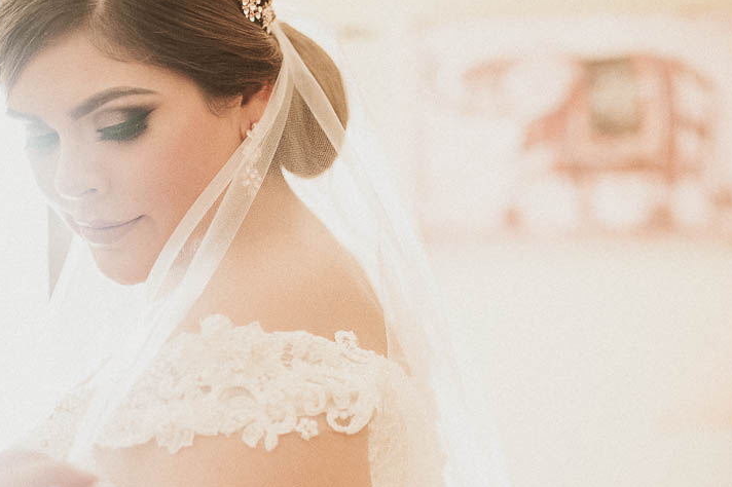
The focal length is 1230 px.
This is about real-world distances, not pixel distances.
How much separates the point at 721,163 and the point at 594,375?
613 mm

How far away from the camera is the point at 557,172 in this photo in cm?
309

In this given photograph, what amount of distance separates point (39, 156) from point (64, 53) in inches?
3.4

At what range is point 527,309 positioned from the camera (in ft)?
10.2

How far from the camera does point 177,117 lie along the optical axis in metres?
0.95

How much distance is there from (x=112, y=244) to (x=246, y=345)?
17cm

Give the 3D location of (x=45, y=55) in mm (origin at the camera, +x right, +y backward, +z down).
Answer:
(-234, -955, -137)

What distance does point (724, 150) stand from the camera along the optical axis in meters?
3.00

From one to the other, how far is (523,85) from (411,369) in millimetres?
2194

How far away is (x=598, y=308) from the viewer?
10.1 ft

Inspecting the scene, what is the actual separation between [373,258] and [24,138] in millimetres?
315

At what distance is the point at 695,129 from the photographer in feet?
9.90

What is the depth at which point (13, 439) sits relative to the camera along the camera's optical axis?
42.0 inches

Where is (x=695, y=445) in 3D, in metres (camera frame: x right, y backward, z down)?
(0.82, -2.98, 0.50)

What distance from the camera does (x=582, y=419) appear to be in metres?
3.06

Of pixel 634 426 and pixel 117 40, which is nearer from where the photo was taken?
pixel 117 40

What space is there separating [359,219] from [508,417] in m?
2.04

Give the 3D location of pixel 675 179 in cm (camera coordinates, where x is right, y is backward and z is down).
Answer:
(77, -302, -16)

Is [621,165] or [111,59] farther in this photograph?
[621,165]

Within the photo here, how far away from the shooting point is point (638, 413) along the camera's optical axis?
9.91 ft

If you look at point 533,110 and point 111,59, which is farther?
point 533,110
